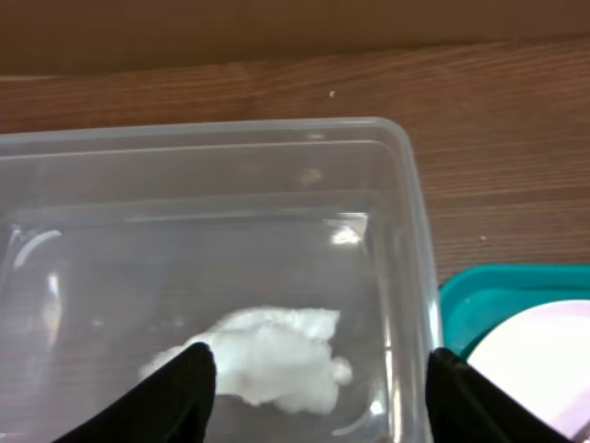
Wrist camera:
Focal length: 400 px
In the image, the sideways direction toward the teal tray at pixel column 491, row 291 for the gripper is right.
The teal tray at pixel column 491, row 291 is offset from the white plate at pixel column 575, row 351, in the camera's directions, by 4.6 cm to the left, 3.5 cm up and 2.3 cm forward.
